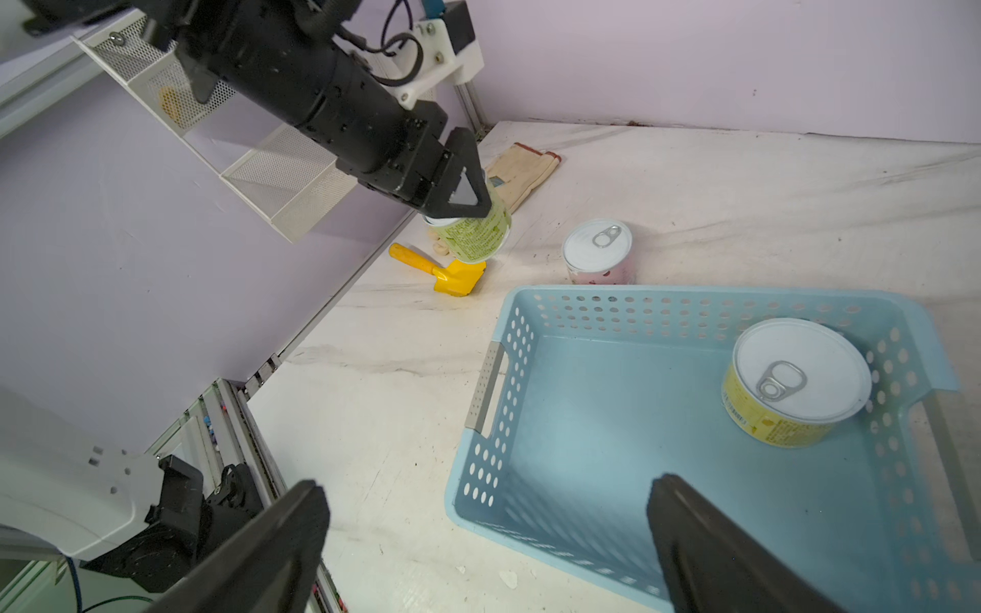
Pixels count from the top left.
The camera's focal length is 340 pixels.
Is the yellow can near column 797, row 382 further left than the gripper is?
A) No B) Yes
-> A
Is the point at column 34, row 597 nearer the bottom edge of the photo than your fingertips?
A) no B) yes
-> B
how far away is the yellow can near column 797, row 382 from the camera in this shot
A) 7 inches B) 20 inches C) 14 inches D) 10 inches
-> D
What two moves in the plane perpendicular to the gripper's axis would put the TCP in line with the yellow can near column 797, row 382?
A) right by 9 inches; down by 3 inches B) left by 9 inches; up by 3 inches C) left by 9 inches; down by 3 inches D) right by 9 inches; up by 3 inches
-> A
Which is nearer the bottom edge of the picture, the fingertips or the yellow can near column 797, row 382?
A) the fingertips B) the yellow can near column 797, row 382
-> A
